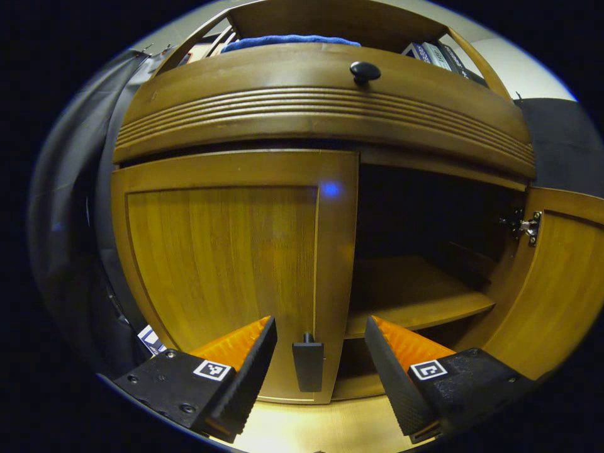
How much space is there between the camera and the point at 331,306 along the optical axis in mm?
174

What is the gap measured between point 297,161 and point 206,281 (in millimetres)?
148

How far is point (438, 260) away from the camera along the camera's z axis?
369mm

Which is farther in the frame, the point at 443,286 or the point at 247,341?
the point at 443,286

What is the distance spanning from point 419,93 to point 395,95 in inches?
1.05

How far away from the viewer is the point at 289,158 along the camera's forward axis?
0.14m

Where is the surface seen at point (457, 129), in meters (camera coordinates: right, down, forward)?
(0.135, -0.101, 0.120)

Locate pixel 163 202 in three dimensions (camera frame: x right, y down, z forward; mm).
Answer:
(-129, -25, 154)

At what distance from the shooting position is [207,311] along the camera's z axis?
182mm

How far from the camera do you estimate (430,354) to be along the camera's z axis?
0.07 m

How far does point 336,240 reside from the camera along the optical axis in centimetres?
15.6

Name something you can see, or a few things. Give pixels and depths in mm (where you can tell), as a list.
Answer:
- pale floor (322, 428)
- wooden shoe cabinet (322, 119): 127 mm
- black knob (365, 71)
- shelf (416, 296): 257 mm

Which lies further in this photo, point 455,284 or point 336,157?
point 455,284

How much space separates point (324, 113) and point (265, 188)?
0.254 feet

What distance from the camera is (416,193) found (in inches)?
16.57

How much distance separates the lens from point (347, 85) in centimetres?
12.0

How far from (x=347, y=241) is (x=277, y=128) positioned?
11.2 centimetres

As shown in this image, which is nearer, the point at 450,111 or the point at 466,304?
the point at 450,111
